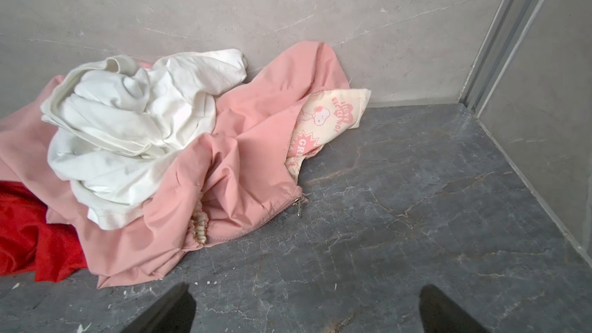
Along the viewing direction, how far away is the large salmon-pink fabric garment at (229, 170)? -> 0.258m.
Can you tell me the distance from the gripper's fingers to the white garment at (127, 114)? -> 0.283m.
What's the along-axis gap between the gripper tips and the red cloth at (45, 239)? -> 0.132m.
